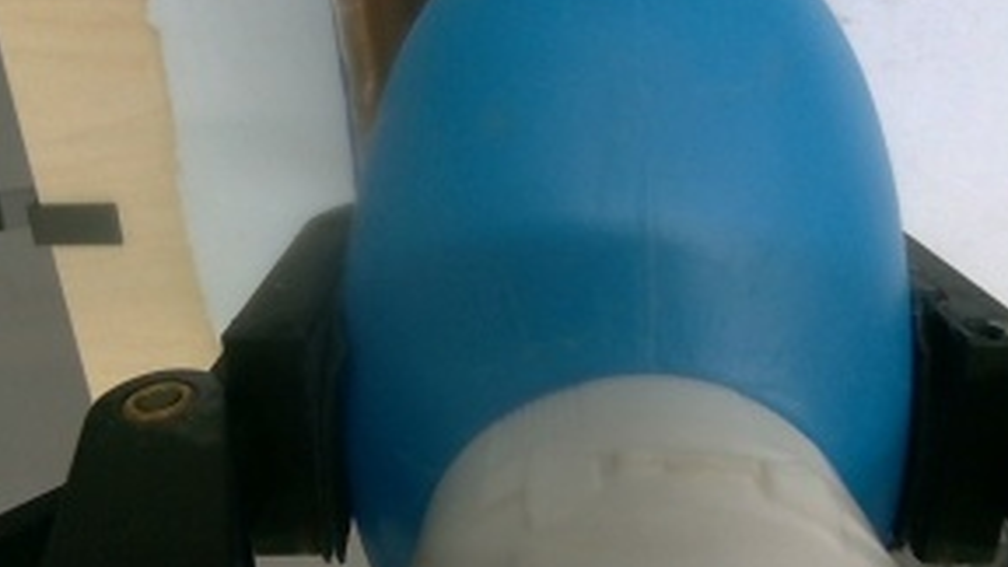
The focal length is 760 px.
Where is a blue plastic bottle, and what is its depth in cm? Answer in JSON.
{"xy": [631, 222], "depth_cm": 7.0}
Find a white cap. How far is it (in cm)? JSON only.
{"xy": [642, 505], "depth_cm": 5.5}
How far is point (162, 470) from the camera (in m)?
0.06
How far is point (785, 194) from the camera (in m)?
0.07
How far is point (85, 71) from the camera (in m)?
0.35
